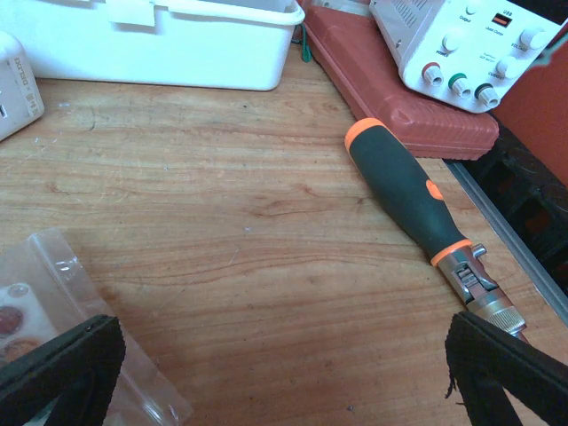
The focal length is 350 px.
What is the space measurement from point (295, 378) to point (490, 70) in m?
0.265

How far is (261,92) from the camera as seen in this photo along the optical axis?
1.062 ft

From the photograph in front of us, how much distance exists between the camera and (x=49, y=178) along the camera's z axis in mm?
207

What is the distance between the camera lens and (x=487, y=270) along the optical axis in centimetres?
22.9

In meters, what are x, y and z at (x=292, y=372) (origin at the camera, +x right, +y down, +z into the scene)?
(0.005, 0.075, 0.161)

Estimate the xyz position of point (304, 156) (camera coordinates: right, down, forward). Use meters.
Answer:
(0.019, -0.043, 0.272)

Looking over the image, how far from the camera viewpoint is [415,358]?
178 millimetres

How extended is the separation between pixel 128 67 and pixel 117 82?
2.1 cm

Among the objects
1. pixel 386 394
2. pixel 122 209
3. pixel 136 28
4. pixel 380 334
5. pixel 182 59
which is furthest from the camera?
pixel 182 59

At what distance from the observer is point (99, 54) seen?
10.32 inches

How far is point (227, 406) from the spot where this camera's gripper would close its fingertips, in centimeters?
7.5

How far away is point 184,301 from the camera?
0.173 m

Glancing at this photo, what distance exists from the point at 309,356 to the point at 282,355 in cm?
1.3

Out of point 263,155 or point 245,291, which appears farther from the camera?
point 263,155

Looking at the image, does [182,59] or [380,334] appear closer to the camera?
[380,334]

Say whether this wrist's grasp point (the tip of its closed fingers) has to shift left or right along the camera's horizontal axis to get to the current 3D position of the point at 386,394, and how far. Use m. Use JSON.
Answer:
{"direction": "right", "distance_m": 0.049}

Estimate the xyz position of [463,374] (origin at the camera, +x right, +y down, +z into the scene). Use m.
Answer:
(0.046, 0.041, 0.086)

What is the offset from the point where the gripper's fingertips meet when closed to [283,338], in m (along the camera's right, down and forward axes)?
(0.000, 0.030, 0.075)

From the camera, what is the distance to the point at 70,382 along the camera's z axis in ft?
0.243

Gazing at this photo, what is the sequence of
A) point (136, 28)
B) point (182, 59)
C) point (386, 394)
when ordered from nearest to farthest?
point (386, 394)
point (136, 28)
point (182, 59)

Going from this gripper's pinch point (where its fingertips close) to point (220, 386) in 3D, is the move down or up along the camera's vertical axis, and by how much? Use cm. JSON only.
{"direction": "down", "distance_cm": 4.4}

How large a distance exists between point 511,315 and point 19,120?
317 millimetres

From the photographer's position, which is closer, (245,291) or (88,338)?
(88,338)

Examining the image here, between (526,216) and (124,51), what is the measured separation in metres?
0.351

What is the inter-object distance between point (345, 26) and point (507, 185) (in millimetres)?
228

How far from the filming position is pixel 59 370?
0.070 metres

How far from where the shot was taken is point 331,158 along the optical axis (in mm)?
278
